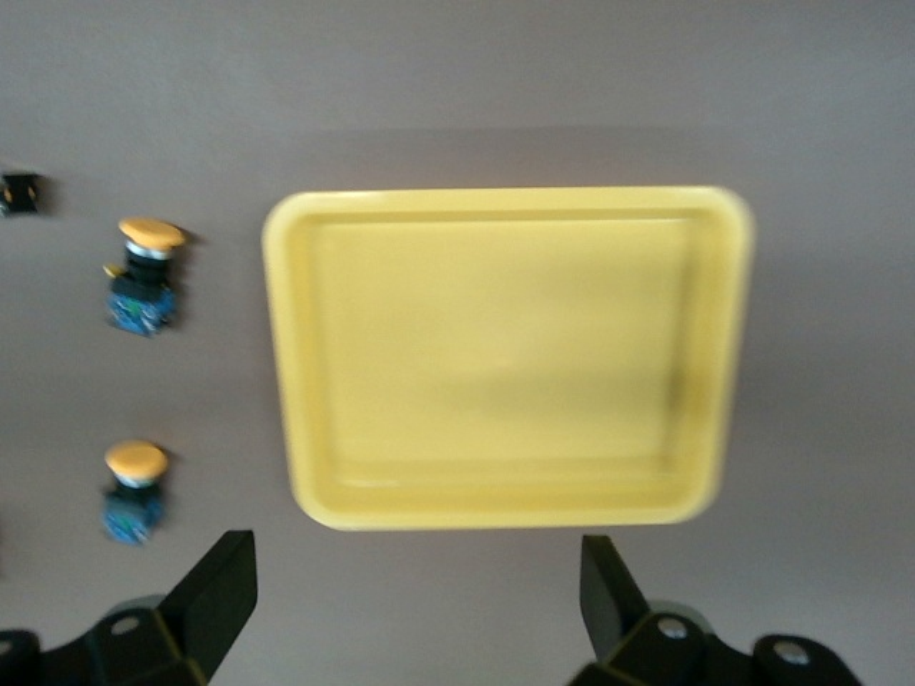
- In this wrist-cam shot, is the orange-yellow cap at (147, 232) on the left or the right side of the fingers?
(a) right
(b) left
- b
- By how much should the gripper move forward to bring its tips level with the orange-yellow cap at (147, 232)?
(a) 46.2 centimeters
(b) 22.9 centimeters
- b
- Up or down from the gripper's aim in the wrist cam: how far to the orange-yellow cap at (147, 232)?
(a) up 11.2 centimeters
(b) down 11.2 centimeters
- a
